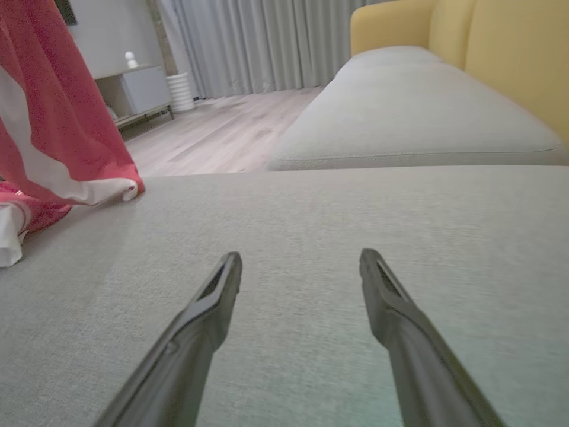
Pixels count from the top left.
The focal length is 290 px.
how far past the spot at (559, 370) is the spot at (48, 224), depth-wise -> 0.246 m
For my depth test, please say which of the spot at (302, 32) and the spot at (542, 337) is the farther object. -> The spot at (302, 32)
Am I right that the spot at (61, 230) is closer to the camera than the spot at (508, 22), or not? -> Yes
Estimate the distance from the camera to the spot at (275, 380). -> 0.146 m
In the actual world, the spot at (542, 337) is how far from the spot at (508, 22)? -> 1.068 m
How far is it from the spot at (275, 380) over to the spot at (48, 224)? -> 0.373 m
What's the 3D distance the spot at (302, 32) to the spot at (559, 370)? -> 3.865 m
